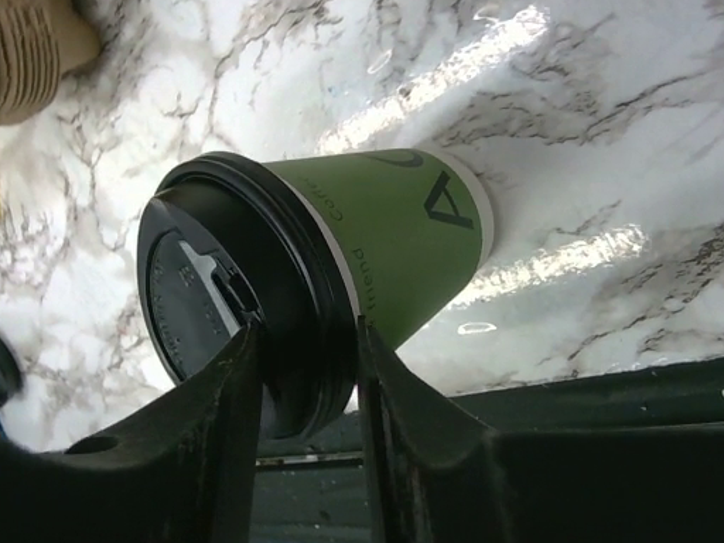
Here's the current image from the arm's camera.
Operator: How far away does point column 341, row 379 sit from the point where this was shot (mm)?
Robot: 147
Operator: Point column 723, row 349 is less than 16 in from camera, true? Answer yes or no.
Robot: yes
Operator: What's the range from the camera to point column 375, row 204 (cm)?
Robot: 16.6
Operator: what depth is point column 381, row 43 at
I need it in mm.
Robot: 230
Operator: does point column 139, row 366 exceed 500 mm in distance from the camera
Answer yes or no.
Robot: no
